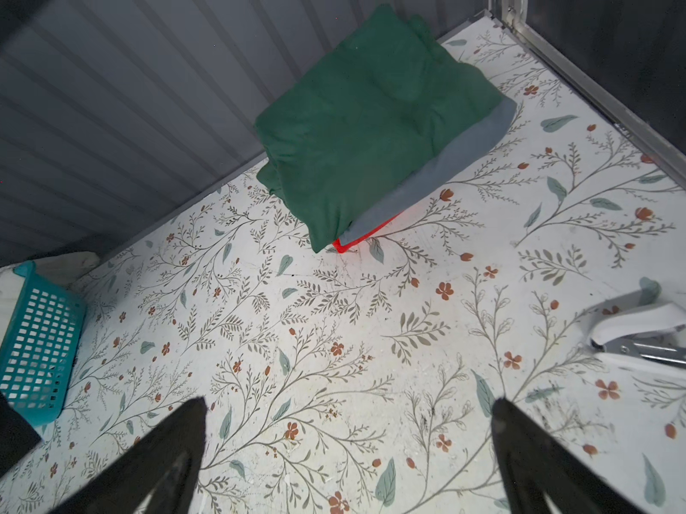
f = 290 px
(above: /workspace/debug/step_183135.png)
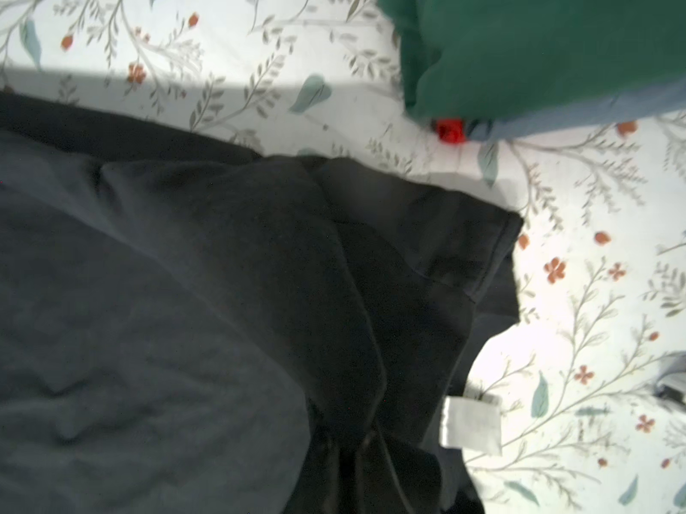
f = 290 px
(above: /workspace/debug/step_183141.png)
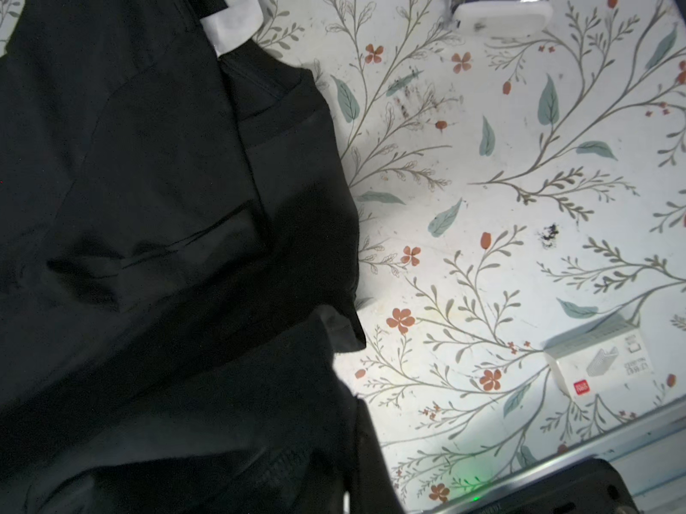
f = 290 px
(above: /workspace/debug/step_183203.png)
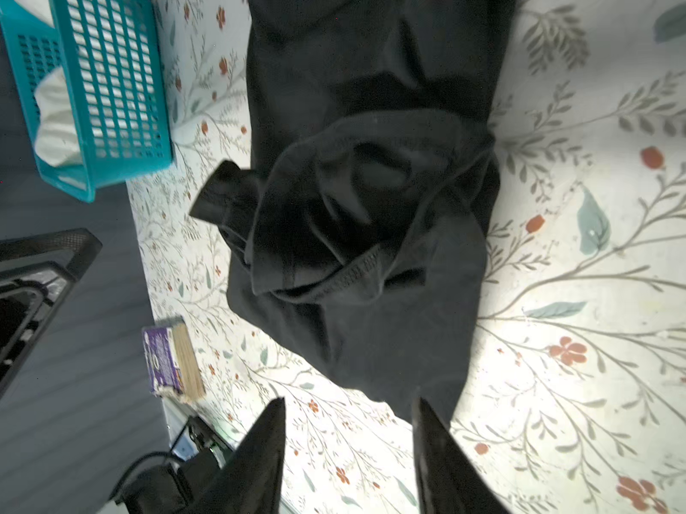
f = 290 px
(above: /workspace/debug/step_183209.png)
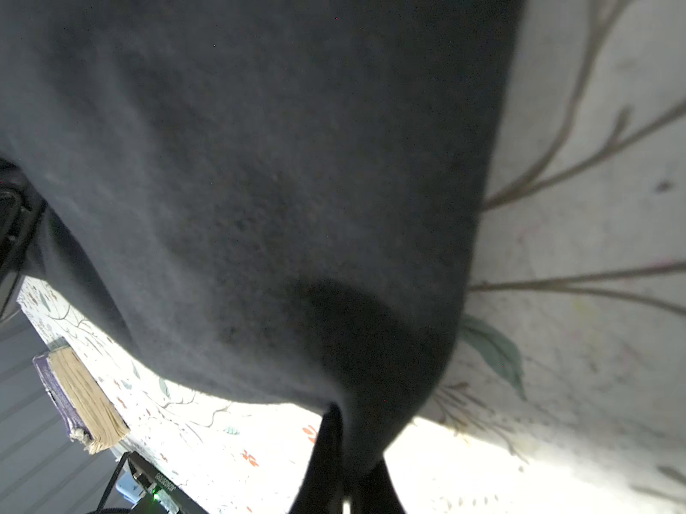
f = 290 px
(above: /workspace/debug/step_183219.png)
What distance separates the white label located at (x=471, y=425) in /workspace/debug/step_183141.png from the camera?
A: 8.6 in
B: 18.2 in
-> A
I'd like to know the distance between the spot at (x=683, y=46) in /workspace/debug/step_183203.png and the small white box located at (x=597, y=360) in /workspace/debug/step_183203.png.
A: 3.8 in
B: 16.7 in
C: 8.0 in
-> C
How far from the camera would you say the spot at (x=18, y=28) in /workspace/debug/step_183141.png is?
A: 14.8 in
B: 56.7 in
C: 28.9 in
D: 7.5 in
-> D
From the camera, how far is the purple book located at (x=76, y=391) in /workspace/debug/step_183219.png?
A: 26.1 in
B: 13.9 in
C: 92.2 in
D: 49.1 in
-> B
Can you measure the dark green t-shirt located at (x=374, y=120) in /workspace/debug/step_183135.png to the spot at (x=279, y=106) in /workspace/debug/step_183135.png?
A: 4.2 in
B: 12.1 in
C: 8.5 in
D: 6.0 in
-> D
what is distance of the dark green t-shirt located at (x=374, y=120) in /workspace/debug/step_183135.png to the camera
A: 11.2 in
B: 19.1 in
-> A
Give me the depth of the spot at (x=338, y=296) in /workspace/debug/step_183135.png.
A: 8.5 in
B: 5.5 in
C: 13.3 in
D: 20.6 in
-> C
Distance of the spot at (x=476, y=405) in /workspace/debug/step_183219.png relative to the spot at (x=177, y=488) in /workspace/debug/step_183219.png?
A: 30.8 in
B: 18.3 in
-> B
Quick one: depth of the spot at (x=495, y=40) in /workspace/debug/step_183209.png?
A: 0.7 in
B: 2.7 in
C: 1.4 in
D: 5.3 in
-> D
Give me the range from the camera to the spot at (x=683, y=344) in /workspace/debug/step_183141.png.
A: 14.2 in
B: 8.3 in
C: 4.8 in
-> B
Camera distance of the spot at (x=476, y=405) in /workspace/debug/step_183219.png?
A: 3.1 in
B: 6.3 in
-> A
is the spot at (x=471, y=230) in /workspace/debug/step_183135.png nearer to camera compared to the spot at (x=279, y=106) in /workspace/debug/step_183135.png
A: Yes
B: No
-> A
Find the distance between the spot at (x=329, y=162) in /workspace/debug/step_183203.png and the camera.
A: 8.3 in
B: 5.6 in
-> A
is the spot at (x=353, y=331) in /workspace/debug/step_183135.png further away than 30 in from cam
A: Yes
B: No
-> B
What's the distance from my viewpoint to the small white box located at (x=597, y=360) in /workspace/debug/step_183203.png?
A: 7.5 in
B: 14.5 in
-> A
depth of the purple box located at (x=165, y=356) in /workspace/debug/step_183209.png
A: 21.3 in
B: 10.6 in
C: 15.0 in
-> A
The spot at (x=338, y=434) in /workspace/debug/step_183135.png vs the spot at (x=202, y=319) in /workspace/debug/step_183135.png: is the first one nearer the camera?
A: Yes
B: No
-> A
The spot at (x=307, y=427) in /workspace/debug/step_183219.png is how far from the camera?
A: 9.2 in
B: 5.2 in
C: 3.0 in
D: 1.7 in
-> B
